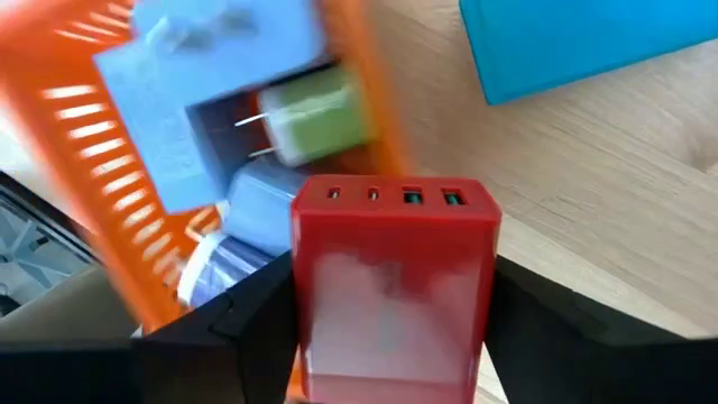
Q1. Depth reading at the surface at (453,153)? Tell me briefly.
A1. Roughly 14.4 cm from the viewpoint.

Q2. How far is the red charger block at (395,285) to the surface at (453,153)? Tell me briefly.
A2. Straight line: 8.0 cm.

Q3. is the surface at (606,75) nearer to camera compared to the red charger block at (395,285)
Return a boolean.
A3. false

